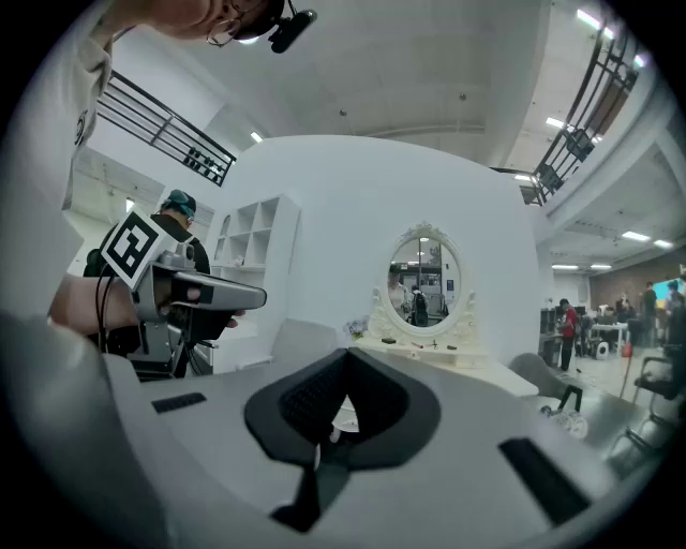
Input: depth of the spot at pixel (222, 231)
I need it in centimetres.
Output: 167.5 centimetres
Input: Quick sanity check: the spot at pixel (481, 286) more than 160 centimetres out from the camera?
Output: no
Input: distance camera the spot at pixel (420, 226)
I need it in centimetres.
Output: 96.2 centimetres
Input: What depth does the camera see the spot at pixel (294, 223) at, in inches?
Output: 56.9 inches
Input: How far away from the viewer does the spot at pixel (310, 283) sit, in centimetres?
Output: 128.2 centimetres
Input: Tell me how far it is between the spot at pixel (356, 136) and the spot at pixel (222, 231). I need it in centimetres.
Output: 190.8 centimetres
